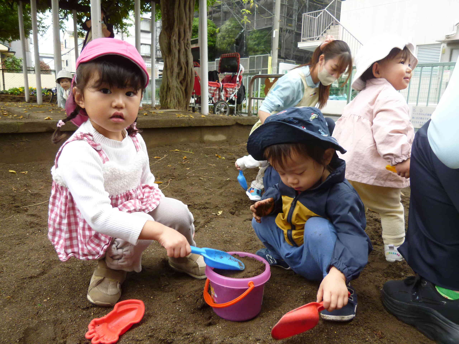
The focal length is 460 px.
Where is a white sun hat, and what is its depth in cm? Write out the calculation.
Position in the image: (378, 54)
Edge pixels: (352, 81), (405, 39)
Size in pixels = √((405 − 352)² + (81 − 39)²) = 68 px
Real size ≈ 22.4 cm
Depth = focal length × real size / size in pixels = 460 × 22.4 / 68 = 151.5 cm
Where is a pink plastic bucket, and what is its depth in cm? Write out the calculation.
Position in the image: (236, 292)
Edge pixels: (209, 305), (270, 275)
Size in pixels = √((270 − 209)² + (305 − 275)²) = 68 px
Real size ≈ 16.1 cm
Depth = focal length × real size / size in pixels = 460 × 16.1 / 68 = 108.9 cm
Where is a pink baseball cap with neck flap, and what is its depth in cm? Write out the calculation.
Position in the image: (99, 52)
Edge pixels: (65, 110), (125, 42)
Size in pixels = √((125 − 65)² + (110 − 42)²) = 91 px
Real size ≈ 23.3 cm
Depth = focal length × real size / size in pixels = 460 × 23.3 / 91 = 117.8 cm
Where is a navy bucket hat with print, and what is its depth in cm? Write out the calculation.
Position in the image: (291, 130)
Edge pixels: (248, 138), (327, 124)
Size in pixels = √((327 − 248)² + (138 − 124)²) = 80 px
Real size ≈ 19.2 cm
Depth = focal length × real size / size in pixels = 460 × 19.2 / 80 = 110.4 cm
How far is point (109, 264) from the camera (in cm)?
123.2
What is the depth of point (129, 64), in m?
1.178
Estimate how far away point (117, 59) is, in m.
1.156
